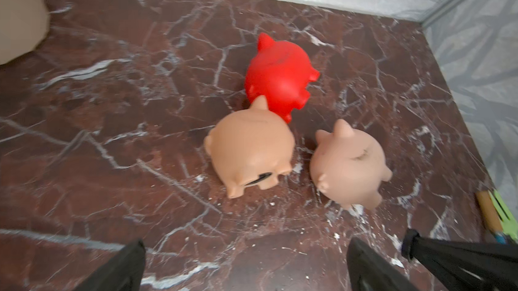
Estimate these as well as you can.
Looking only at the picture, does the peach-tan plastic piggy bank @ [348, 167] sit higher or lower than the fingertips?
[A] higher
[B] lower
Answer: [A]
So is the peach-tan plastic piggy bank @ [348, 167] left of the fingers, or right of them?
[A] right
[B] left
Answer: [A]
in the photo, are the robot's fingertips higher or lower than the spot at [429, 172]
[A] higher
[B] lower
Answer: [B]
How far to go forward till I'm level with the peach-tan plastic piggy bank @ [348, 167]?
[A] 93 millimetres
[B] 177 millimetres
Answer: [B]
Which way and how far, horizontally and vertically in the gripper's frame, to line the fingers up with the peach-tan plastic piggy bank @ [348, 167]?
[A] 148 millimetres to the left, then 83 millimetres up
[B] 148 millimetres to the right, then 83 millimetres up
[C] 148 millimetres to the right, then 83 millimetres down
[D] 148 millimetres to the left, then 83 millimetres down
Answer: [C]
